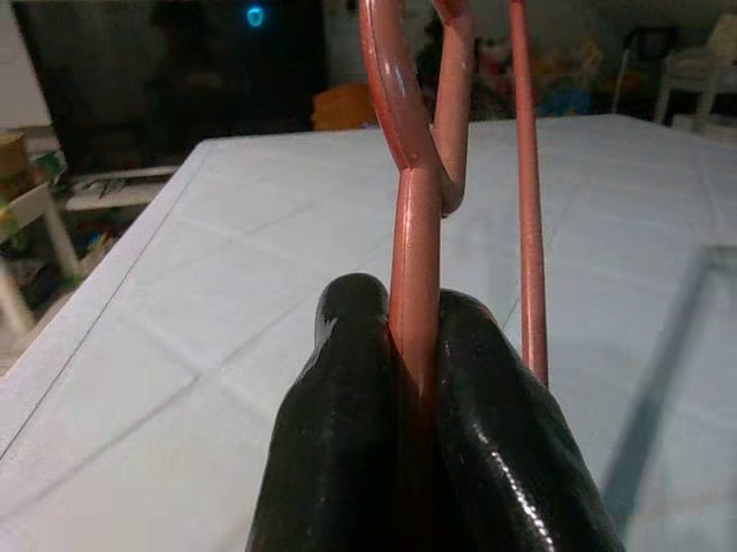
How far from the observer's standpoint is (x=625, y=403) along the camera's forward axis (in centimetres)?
21.0

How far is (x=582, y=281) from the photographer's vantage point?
31.2cm

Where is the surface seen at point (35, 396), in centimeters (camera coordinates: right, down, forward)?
(-16.0, 5.9, 22.0)

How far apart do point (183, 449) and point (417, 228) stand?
161 millimetres

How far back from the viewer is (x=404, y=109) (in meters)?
0.08

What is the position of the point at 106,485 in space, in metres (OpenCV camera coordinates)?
(-0.100, 0.081, 0.174)

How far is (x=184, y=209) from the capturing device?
1.525 feet

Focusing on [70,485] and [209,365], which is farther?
[209,365]

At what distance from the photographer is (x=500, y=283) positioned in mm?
311

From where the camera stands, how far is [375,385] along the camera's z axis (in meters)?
0.06

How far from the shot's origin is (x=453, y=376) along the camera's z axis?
6.5 centimetres

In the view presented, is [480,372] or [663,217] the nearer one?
[480,372]

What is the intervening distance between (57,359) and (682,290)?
0.37 m

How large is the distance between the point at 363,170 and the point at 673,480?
1.506 feet

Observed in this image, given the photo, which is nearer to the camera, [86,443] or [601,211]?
[86,443]

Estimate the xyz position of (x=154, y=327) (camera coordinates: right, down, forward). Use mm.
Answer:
(-127, 33, 272)

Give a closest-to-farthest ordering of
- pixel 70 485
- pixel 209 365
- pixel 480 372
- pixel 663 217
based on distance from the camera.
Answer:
pixel 480 372 → pixel 70 485 → pixel 209 365 → pixel 663 217

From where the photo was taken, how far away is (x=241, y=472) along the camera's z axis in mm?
180

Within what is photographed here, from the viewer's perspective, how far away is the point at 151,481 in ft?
0.58

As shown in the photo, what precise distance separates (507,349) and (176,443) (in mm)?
171

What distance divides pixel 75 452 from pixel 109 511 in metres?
0.04

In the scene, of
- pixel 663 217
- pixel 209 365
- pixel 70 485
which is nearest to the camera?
pixel 70 485

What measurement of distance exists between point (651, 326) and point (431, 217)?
24.0cm
